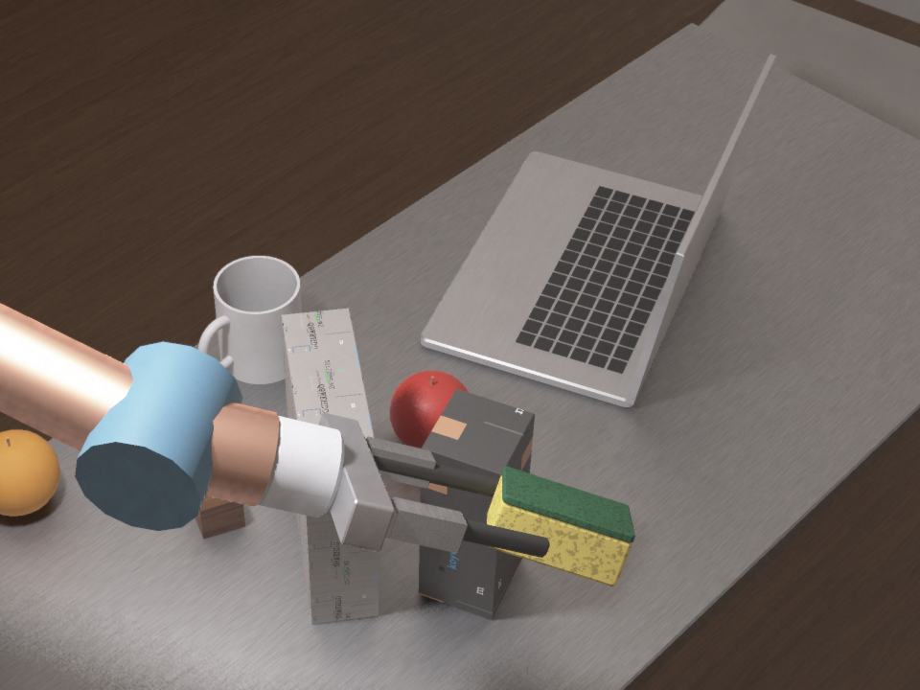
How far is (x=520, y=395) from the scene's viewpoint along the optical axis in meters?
1.665

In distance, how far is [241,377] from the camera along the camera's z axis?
1.664m

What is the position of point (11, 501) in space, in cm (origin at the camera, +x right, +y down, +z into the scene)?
(-39.0, 13.7, 150.0)

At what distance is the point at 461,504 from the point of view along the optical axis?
138.6 centimetres

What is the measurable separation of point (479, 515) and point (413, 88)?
6.643ft

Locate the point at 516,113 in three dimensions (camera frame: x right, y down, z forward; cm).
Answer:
(10.6, -43.8, 326.1)

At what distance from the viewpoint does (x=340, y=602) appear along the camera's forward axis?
4.760 feet

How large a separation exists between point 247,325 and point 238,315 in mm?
13

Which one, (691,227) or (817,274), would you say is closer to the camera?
(691,227)

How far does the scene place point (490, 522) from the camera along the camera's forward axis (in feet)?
3.926

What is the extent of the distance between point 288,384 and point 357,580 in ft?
0.567

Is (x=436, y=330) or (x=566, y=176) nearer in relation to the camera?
(x=436, y=330)

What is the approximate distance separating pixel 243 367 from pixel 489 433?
367 millimetres

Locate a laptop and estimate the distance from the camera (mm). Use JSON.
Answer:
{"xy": [583, 271], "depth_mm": 1775}

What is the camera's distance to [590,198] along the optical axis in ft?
6.103

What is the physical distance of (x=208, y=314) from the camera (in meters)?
2.847

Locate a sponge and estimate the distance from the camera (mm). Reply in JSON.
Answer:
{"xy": [566, 523], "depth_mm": 1171}

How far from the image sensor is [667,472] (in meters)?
1.600

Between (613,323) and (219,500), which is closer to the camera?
(219,500)
